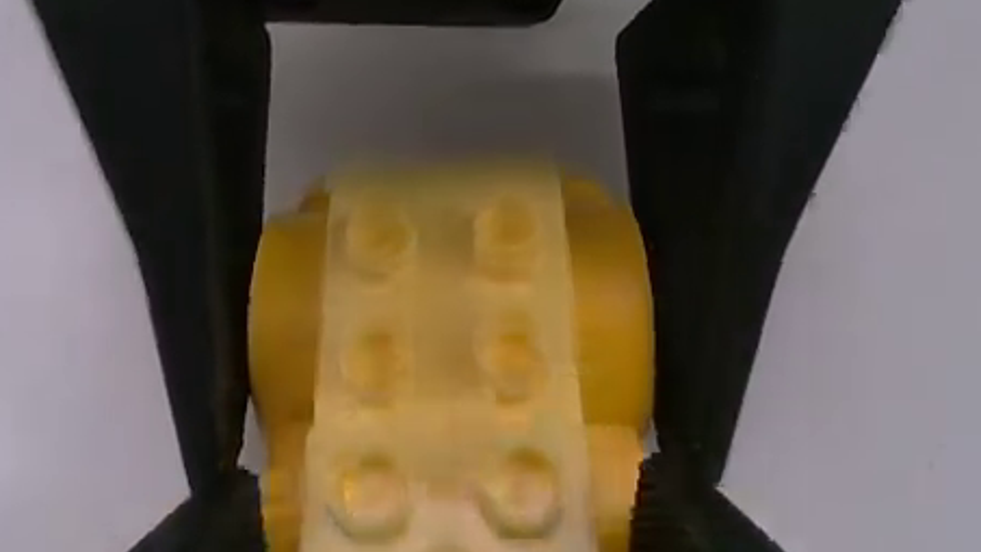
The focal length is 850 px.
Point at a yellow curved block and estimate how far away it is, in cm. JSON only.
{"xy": [453, 321], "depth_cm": 10.0}
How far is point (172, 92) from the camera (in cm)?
9.2
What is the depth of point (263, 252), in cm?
10.8
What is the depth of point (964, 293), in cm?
14.7
